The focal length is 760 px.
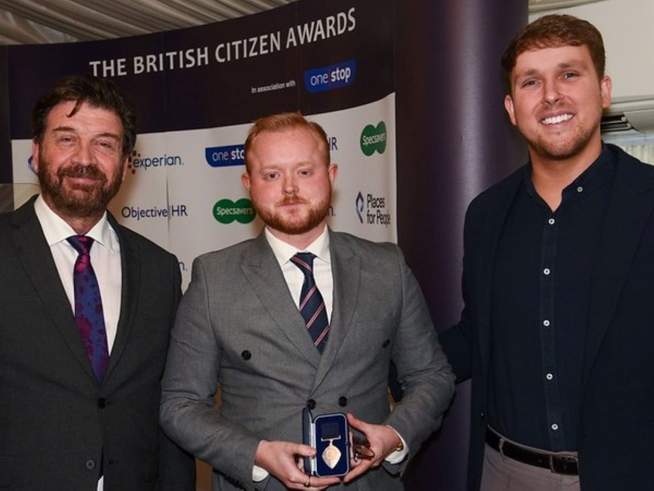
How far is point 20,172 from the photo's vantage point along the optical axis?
5.69 m

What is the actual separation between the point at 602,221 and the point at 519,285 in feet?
0.99

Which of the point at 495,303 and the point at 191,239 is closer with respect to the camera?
the point at 495,303

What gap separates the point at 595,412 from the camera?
211cm

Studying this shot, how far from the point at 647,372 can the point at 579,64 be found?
90cm

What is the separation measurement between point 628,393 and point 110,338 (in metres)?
1.49

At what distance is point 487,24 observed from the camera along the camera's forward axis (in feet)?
11.4

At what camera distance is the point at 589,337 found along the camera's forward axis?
2.12 meters

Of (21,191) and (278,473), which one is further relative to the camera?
(21,191)

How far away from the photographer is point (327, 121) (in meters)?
4.65

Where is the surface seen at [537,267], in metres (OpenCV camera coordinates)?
(0.63, 0.06, 2.29)

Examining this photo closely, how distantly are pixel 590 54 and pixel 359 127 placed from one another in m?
2.24

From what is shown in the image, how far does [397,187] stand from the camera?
152 inches

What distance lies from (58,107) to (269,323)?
0.95m

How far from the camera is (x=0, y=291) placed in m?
2.14

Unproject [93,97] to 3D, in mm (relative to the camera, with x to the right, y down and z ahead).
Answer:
(-727, -459, 2365)

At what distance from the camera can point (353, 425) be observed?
204 cm

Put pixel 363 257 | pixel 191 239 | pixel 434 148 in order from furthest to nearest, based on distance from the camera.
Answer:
pixel 191 239
pixel 434 148
pixel 363 257

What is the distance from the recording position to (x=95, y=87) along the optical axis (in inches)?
93.6

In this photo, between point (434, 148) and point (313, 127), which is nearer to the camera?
point (313, 127)

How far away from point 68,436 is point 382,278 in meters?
1.02

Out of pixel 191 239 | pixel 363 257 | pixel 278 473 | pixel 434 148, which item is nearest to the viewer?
pixel 278 473

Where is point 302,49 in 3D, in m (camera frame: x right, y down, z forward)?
(-0.15, -1.21, 4.71)
